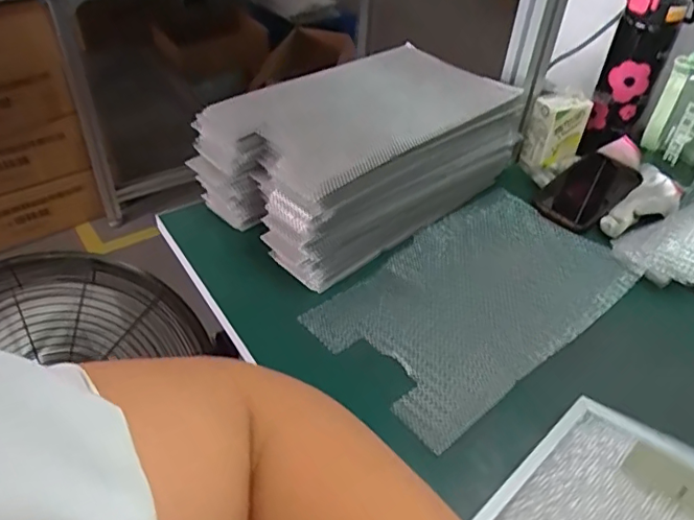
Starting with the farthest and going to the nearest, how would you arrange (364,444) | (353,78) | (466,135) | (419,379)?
(353,78)
(466,135)
(419,379)
(364,444)

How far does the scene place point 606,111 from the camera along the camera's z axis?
2.682ft

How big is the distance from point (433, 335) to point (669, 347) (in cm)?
24.0

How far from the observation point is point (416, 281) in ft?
2.079

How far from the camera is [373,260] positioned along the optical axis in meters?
0.677

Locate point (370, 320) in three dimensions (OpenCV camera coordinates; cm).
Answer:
(2.4, 6.2, 59.8)

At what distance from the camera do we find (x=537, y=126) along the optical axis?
31.59 inches

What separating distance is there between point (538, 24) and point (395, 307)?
15.62 inches

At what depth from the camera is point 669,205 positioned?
0.739 metres

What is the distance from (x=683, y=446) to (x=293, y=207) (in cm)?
41.1

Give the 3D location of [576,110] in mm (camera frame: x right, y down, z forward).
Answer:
(305, -200, 777)

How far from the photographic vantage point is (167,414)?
10.08 inches

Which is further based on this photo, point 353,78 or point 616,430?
point 353,78

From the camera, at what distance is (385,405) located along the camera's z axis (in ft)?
1.745

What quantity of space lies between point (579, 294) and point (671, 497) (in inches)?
8.43

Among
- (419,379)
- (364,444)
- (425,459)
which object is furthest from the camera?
(419,379)

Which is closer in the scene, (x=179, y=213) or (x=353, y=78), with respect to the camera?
(x=179, y=213)

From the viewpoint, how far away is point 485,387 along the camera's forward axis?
528 mm

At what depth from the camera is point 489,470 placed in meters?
0.476

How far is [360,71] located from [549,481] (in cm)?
56.1

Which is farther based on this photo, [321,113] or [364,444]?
[321,113]

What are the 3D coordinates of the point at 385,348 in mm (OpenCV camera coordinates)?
(38, 87, 577)

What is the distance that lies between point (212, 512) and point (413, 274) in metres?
0.421
